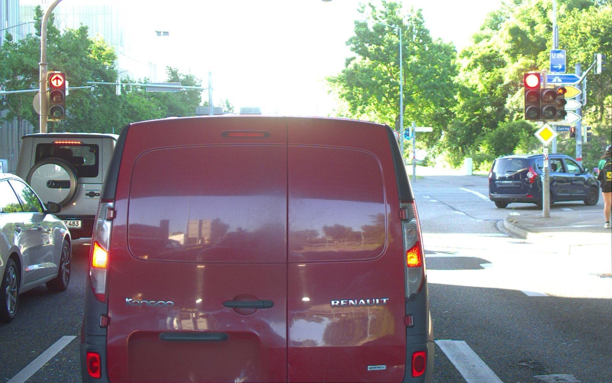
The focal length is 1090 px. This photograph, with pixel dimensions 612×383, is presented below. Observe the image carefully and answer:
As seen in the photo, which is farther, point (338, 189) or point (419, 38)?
point (419, 38)

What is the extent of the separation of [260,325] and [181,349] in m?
0.39

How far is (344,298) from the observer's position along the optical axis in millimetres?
5077

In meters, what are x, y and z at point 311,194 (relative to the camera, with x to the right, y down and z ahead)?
(0.04, 0.03, 5.09)

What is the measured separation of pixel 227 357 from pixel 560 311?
7152 millimetres

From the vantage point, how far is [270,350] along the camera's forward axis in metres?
5.06

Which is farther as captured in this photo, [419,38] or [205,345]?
[419,38]

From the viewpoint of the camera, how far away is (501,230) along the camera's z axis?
2393cm

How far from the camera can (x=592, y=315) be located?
36.5ft

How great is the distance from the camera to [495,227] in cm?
2503

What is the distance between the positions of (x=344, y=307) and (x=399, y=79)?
68.6 meters

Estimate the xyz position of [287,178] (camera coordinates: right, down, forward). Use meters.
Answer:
(-0.08, -0.04, 5.12)

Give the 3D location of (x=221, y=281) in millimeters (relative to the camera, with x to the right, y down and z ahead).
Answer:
(-382, 429, 5055)

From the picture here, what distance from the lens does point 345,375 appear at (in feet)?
16.7

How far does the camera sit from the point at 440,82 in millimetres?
70229

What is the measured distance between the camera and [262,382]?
5.06 m

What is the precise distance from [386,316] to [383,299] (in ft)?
0.27

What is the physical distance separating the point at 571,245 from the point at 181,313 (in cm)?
1471

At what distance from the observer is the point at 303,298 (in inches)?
201

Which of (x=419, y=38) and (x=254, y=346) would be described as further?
(x=419, y=38)

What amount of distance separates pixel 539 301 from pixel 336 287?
24.6 feet
